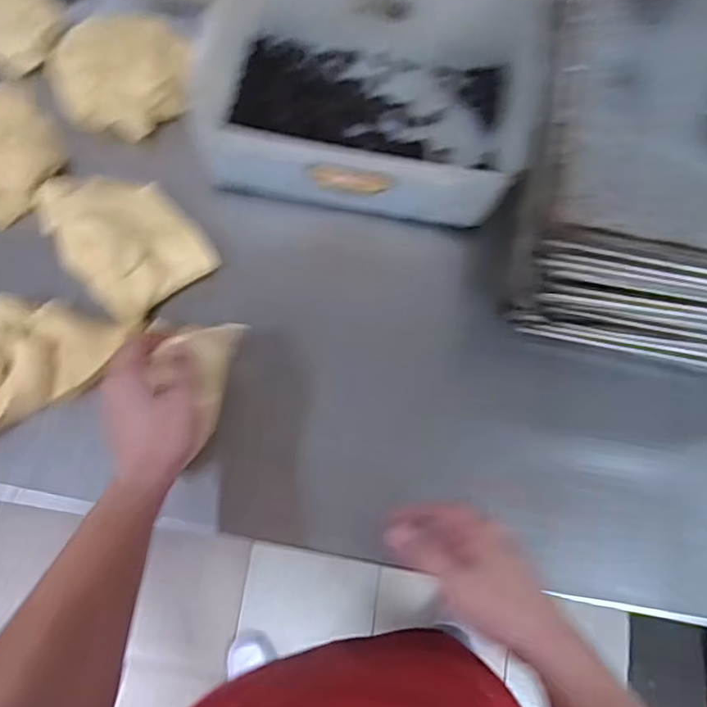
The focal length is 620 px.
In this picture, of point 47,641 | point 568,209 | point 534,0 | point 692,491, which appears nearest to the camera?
point 47,641

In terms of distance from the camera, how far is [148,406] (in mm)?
497

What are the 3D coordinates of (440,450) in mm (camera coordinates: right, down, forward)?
(95, 109, 681)

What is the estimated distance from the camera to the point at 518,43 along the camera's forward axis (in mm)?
746

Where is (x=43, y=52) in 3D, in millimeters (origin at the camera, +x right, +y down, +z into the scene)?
(-379, -364, 777)

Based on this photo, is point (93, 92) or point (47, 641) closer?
point (47, 641)

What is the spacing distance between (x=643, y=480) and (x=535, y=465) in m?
0.107

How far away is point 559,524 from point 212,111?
0.579 metres

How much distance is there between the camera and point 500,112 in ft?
2.521

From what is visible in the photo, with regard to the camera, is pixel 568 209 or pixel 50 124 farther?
pixel 50 124

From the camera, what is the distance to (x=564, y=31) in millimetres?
646

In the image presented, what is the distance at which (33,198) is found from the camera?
0.691 m

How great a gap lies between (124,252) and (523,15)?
1.648 feet

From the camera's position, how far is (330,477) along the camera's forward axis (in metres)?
0.653

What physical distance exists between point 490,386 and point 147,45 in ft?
1.846

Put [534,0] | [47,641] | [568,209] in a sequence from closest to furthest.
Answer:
[47,641], [568,209], [534,0]

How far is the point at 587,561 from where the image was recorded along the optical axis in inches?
25.24

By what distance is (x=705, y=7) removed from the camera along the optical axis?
0.662 m

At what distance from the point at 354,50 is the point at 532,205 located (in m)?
0.344

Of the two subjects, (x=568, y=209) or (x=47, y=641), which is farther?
(x=568, y=209)

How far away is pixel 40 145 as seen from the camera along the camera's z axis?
0.717 m

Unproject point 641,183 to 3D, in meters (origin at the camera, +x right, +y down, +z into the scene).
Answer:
(0.249, -0.144, 0.575)

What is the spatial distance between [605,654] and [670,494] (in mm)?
921
